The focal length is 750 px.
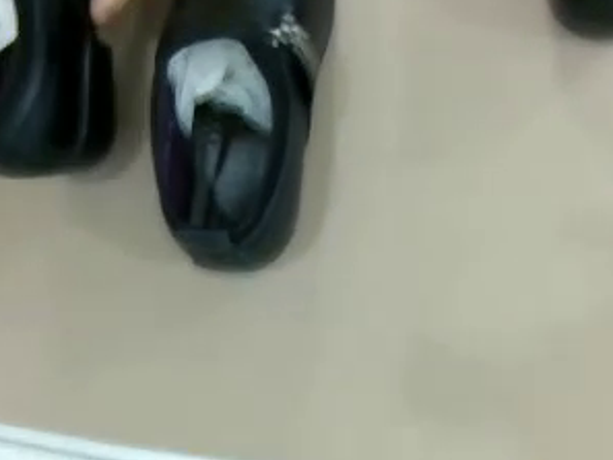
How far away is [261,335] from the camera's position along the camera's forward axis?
45.2cm

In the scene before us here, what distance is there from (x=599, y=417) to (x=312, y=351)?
0.597ft

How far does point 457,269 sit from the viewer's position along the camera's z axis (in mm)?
437

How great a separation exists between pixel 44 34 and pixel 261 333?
216 mm

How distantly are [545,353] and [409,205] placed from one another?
12.1 centimetres

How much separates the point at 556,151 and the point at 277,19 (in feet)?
0.602

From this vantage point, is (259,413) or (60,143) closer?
(60,143)

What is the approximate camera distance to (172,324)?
0.458m

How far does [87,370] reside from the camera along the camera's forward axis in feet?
1.528

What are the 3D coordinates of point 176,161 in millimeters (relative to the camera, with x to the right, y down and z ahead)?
(-65, -35, 373)

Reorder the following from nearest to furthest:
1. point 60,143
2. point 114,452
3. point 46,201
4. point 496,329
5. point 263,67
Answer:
point 263,67, point 60,143, point 496,329, point 46,201, point 114,452

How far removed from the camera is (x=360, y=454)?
1.458ft

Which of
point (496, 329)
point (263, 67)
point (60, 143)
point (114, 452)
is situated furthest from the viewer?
point (114, 452)

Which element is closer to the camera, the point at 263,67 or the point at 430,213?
the point at 263,67

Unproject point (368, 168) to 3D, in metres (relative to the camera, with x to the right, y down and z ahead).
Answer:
(0.037, -0.037, 0.443)

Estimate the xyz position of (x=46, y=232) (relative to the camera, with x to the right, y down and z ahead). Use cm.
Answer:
(-16.9, 0.0, 46.9)

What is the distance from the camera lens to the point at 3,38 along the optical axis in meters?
0.365

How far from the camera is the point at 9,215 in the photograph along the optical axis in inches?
18.60

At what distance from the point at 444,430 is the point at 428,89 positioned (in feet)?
0.671

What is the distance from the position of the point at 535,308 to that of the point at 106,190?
0.900 ft

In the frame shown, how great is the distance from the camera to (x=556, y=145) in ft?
1.408

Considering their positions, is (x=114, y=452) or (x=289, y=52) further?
(x=114, y=452)

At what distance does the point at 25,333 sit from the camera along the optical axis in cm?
47.1
